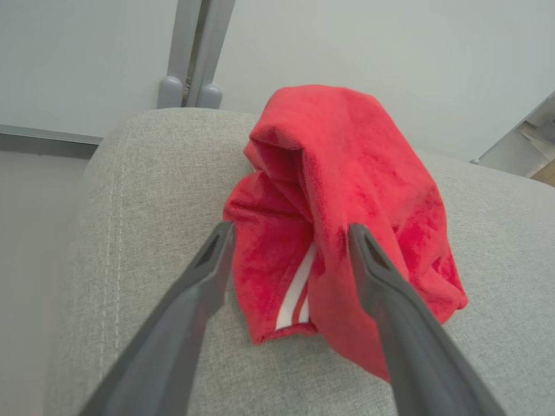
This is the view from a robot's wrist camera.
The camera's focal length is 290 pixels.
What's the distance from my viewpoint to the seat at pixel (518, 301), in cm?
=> 26.9
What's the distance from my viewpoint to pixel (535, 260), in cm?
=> 34.2
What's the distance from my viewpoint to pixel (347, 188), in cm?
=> 13.1
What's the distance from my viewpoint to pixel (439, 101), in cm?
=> 72.2
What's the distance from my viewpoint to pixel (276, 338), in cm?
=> 16.0
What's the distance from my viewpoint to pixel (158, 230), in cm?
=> 19.1
